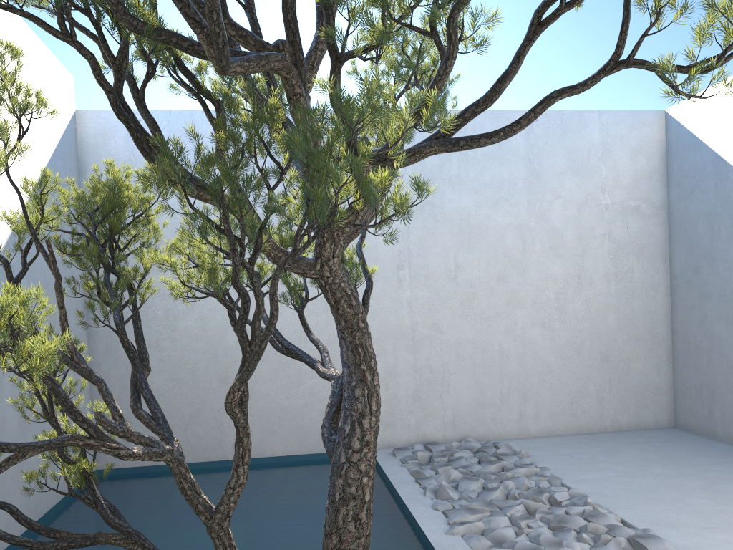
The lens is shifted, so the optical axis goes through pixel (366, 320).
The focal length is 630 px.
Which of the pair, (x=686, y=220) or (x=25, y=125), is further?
(x=686, y=220)

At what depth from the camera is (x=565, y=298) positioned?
5386mm

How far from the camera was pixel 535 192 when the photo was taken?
5.33m

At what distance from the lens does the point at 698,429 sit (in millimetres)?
5225

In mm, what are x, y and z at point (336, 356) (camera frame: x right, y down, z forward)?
(-246, 291, 5123)

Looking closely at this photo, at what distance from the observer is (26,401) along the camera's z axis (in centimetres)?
236

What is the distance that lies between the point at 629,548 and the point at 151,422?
222cm

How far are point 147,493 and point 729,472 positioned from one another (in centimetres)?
387

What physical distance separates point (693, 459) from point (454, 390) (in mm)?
1805

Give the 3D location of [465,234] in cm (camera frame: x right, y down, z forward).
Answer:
(82, -72, 525)

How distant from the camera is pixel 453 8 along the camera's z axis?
4.34ft

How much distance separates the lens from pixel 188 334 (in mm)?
4959

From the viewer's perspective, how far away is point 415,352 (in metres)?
5.21

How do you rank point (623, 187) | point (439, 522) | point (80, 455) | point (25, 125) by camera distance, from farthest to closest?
point (623, 187), point (25, 125), point (439, 522), point (80, 455)

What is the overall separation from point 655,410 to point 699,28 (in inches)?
189

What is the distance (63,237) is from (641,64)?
4.07 meters

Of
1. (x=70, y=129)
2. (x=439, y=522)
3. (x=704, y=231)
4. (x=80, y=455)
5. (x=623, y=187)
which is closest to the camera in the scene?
(x=80, y=455)

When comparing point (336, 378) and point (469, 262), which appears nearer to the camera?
point (336, 378)

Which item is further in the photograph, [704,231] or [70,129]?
[704,231]

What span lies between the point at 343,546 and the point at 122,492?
286 cm

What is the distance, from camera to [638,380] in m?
5.49

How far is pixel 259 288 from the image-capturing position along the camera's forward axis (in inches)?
67.5

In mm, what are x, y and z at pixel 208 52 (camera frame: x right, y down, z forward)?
(-350, -594, 1403)
